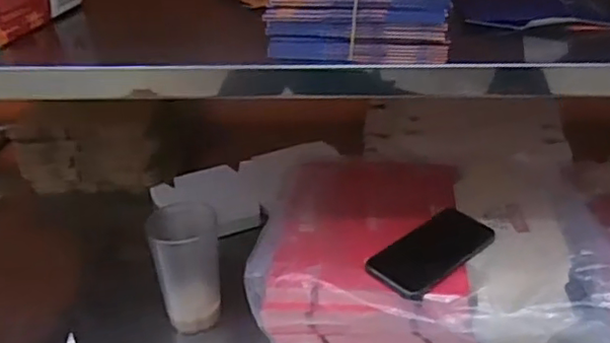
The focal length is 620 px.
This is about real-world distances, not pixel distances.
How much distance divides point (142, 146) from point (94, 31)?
0.245 metres

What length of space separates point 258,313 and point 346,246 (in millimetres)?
135

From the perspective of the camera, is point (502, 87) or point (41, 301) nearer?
point (502, 87)

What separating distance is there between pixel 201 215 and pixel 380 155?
0.397 metres

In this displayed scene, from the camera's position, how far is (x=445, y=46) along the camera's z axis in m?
0.543

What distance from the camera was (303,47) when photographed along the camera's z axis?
1.876 feet

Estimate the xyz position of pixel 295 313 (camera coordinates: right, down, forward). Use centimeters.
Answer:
(-1.0, 16.1, 72.1)

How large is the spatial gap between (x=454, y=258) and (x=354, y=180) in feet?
0.836

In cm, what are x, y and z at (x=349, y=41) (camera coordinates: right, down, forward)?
(4.0, -11.7, 55.4)

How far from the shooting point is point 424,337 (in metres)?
0.716

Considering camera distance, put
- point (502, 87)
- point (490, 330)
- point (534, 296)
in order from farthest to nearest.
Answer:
point (502, 87), point (534, 296), point (490, 330)

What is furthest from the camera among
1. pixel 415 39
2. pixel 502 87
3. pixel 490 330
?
pixel 502 87

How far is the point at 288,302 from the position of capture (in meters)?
0.718

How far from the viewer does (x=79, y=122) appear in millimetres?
1085

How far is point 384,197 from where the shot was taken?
0.893m

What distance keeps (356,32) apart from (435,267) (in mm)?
322

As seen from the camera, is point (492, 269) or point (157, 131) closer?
point (492, 269)

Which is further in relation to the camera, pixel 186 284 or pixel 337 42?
pixel 186 284

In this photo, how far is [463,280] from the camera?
719 millimetres

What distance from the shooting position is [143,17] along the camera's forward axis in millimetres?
926

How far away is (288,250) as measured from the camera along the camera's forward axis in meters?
0.773

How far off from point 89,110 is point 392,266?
0.621m

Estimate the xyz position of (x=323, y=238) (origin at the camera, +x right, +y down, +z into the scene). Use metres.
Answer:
(0.024, 0.086, 0.795)
